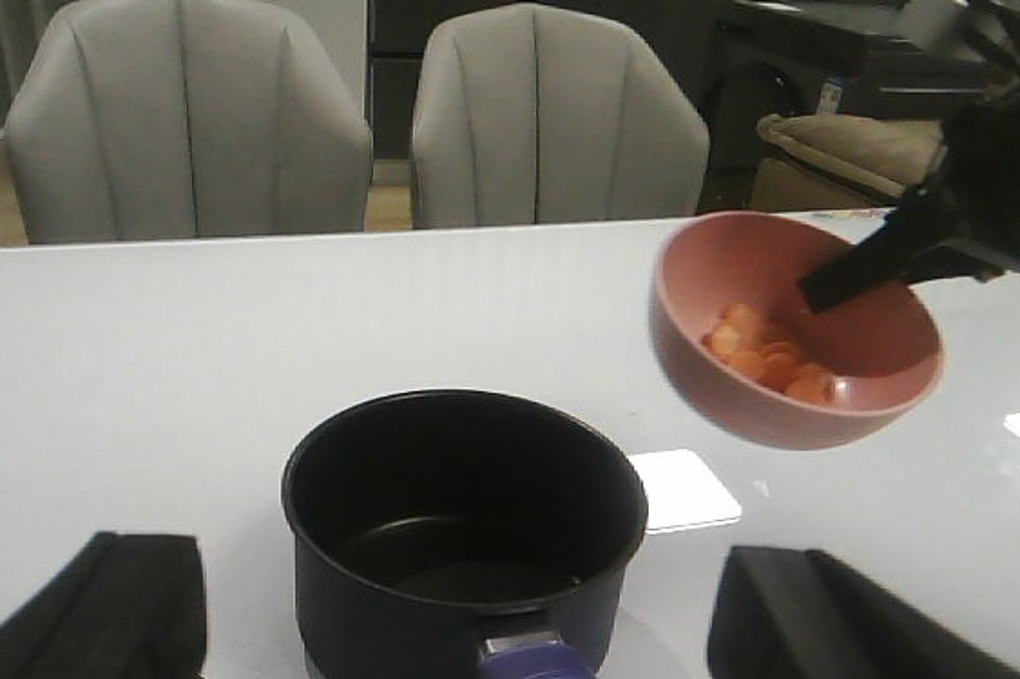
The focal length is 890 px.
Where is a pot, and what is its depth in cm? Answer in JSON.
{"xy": [466, 524], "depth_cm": 51.3}
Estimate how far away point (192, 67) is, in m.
1.268
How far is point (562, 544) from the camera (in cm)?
48.3
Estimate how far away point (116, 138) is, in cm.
122.9
